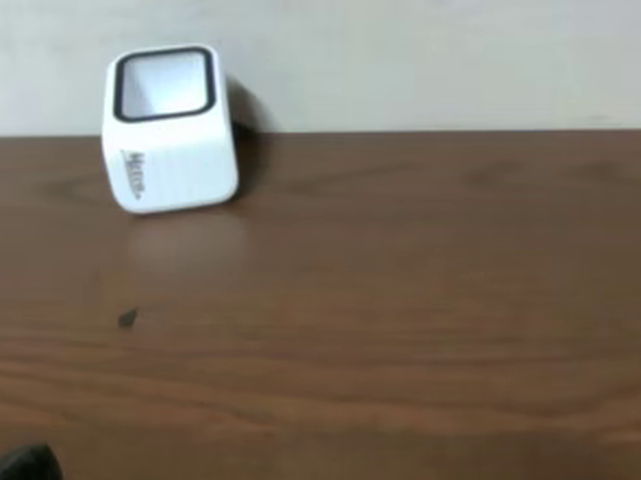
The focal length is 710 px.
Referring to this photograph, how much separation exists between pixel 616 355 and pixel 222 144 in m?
0.29

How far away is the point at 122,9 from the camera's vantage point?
596 millimetres

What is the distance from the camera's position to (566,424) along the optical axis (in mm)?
302

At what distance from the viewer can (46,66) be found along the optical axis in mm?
638

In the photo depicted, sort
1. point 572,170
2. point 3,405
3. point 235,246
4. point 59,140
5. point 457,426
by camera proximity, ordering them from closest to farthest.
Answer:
point 457,426 < point 3,405 < point 235,246 < point 572,170 < point 59,140

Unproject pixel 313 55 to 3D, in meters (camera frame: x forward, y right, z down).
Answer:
(0.579, -0.003, -0.150)

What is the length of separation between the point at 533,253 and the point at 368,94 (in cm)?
23.0

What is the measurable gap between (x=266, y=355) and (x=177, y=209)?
0.583 feet

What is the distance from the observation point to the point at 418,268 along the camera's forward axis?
0.42 m

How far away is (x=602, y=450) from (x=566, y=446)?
0.01 metres

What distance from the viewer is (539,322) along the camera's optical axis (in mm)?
365

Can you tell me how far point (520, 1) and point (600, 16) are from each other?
6.2cm

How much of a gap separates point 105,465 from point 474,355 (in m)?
0.18

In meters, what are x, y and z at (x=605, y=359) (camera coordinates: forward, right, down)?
(0.334, 0.141, 0.059)

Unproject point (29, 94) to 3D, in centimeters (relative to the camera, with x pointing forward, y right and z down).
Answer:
(65.7, -25.4, -12.9)

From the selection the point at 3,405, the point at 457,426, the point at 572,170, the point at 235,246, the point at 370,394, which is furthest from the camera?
the point at 572,170

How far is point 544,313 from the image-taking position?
0.37 m

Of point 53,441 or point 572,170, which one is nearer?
point 53,441

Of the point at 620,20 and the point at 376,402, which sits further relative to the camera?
the point at 620,20

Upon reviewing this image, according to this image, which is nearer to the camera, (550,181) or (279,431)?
(279,431)

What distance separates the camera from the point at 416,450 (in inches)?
11.92

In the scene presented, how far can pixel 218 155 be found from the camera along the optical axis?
19.42 inches

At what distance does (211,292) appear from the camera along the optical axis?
426 mm
